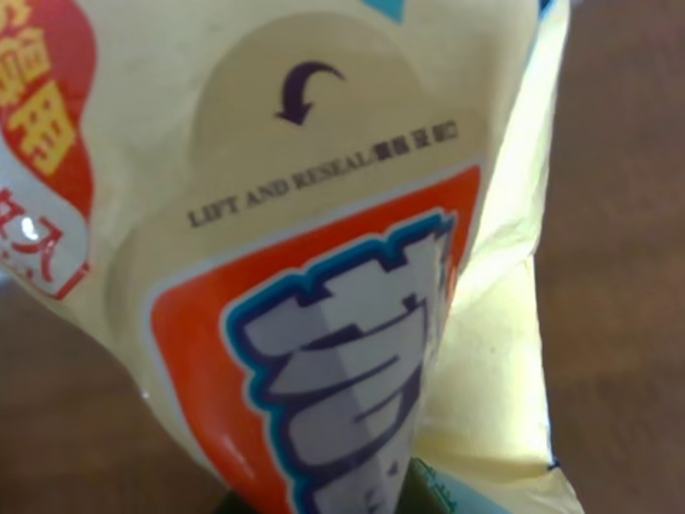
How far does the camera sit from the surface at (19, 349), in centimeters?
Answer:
32.6 centimeters
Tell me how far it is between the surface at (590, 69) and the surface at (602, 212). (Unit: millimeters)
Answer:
60 millimeters
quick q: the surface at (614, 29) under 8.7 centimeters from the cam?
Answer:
no
